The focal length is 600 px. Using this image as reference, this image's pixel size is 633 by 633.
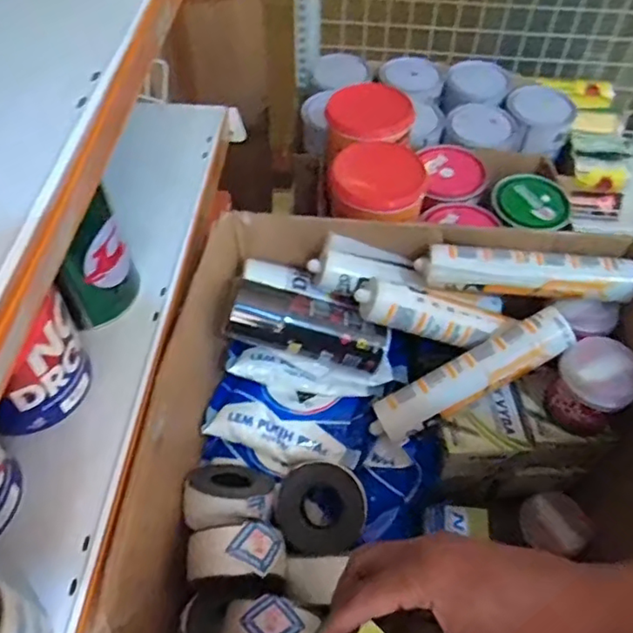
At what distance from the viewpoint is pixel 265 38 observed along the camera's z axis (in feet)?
5.143

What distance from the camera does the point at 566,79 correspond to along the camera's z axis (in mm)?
1657

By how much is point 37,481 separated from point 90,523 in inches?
2.41

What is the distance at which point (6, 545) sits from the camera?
1.395 feet

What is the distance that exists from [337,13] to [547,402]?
4.210 ft

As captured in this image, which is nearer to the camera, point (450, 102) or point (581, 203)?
point (450, 102)

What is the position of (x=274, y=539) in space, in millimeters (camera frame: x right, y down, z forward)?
(-37, 199, 528)

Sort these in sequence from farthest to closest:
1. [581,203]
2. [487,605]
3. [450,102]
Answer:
[581,203]
[450,102]
[487,605]

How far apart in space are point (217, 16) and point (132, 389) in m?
1.260

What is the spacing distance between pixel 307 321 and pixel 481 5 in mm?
1269

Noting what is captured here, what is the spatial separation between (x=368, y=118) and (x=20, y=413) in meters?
0.533

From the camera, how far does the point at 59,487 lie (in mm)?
462

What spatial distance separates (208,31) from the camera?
1.494 m

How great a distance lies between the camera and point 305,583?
53.7 cm

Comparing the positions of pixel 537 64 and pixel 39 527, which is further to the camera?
pixel 537 64

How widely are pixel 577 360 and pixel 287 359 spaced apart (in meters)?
0.299

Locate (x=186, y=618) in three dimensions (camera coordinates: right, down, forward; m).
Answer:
(-0.117, 0.273, 0.532)

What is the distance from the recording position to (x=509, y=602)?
281 millimetres

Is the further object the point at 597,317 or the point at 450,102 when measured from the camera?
the point at 450,102

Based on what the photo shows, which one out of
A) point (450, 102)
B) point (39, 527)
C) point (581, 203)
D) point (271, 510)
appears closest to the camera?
point (39, 527)

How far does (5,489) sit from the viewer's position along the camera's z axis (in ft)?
1.413

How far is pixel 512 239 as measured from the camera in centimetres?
63.6

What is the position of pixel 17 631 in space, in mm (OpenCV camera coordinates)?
(-172, 181, 339)
